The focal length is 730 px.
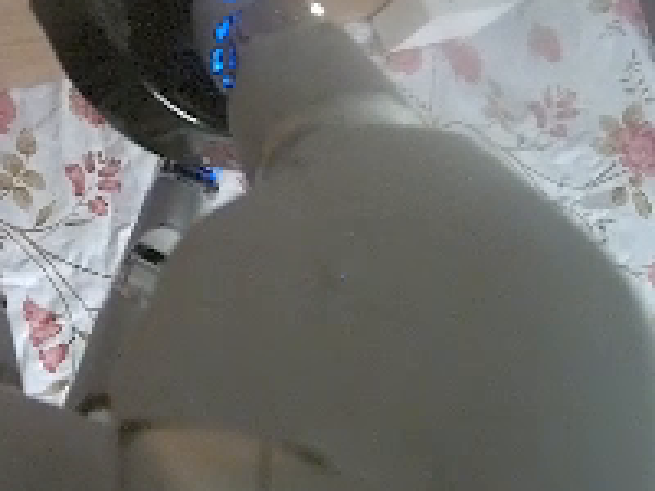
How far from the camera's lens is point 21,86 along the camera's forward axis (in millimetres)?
595

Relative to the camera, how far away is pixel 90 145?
2.022ft

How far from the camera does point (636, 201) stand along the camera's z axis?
96.3cm

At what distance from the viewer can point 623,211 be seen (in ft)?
3.150

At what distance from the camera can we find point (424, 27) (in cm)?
84.9

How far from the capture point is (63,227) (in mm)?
577

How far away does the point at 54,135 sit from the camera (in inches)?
23.71

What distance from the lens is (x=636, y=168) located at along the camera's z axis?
38.06 inches

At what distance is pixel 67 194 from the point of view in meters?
0.589
